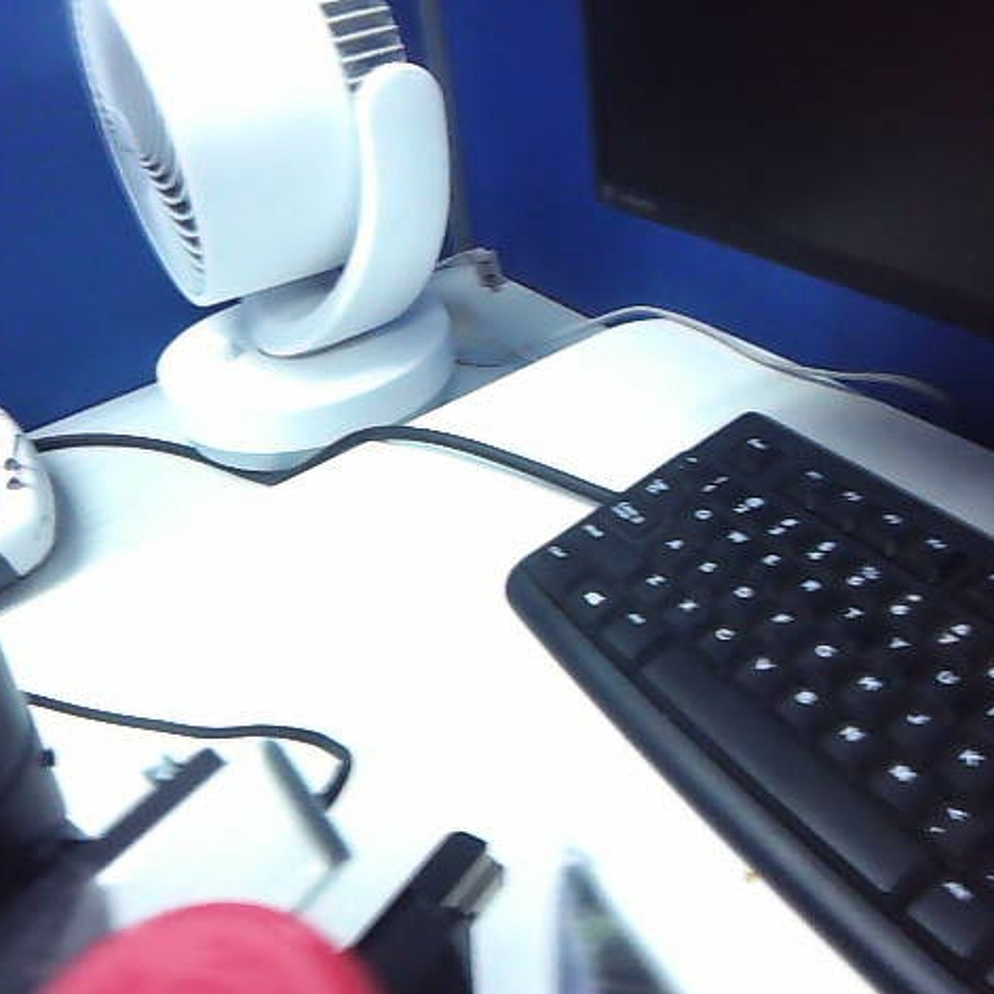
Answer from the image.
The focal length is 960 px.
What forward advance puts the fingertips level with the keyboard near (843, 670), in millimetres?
~196 mm
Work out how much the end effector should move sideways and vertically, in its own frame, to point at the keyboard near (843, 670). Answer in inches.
Right: 6.0 in, down: 5.6 in
